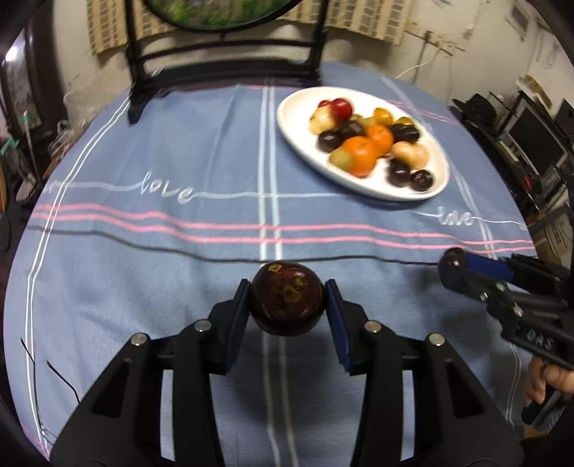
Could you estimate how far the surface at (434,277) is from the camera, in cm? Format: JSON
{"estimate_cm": 19.4}

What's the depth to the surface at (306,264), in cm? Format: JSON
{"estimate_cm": 19.1}

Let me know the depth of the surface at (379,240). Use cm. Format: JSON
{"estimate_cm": 21.1}

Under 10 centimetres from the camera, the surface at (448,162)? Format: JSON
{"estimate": false}

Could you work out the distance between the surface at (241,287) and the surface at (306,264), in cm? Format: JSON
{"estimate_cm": 9.1}

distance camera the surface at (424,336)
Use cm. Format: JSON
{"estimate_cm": 16.0}

